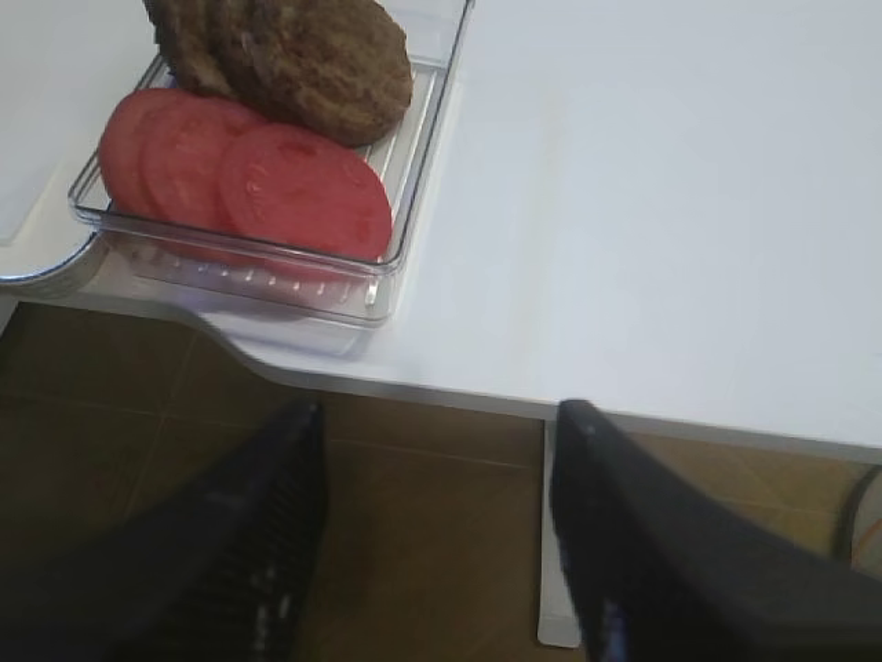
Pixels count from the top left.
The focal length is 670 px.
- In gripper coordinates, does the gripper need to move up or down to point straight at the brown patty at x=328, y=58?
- Up.
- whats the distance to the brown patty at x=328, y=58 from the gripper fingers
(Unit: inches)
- Around 10.2 inches.
